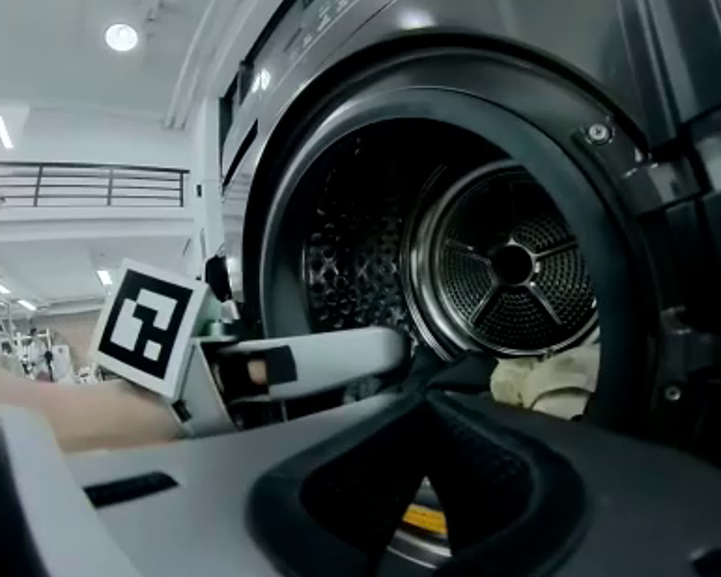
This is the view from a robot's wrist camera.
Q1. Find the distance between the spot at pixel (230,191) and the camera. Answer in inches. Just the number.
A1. 16

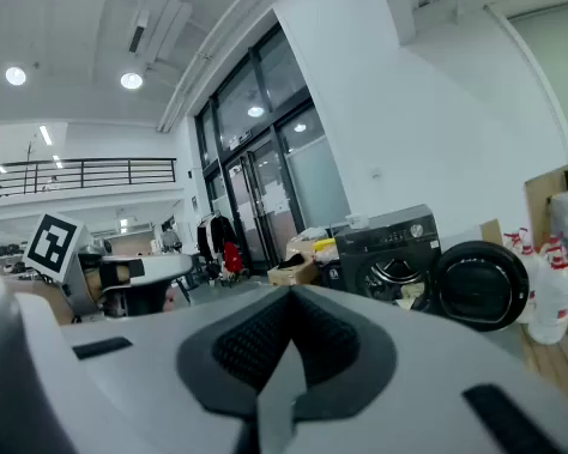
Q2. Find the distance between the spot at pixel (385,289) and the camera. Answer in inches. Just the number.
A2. 48

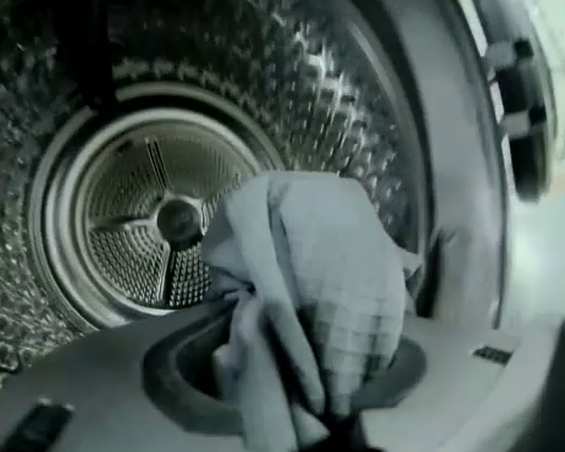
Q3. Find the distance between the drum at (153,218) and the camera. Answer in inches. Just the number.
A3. 14

